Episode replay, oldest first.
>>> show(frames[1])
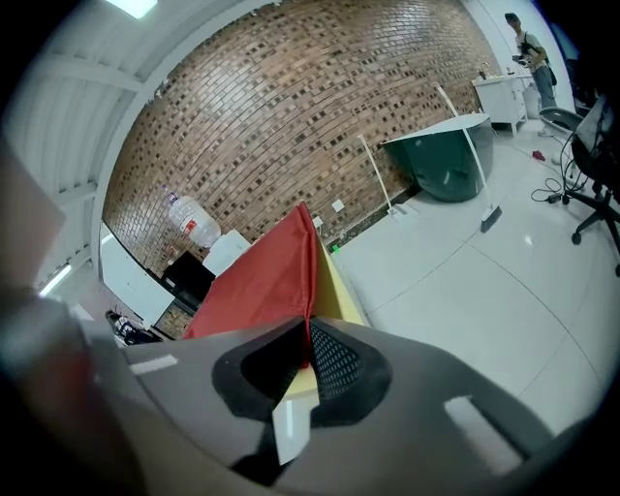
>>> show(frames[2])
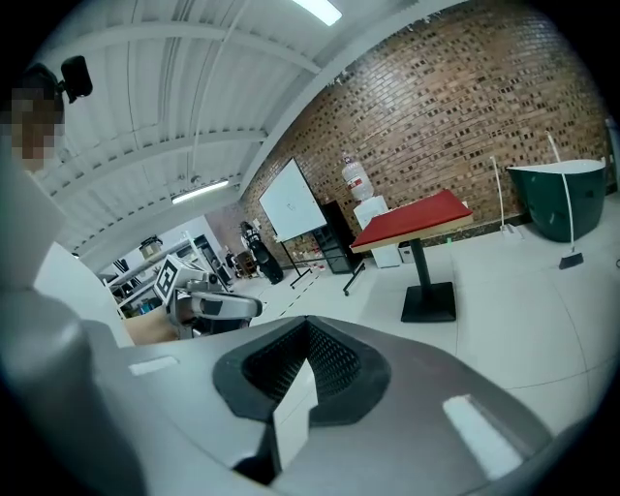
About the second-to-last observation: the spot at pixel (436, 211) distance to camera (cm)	99.8
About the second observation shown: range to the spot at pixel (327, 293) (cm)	191.9
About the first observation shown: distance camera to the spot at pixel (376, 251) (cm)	117.1
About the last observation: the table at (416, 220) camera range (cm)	65.3
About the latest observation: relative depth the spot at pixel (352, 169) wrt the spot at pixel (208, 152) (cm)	-60.5
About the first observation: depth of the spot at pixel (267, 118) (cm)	92.2
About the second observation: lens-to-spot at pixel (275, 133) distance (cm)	222.7
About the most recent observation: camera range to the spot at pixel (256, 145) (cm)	264.9
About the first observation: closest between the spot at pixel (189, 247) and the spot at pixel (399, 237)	spot at pixel (399, 237)
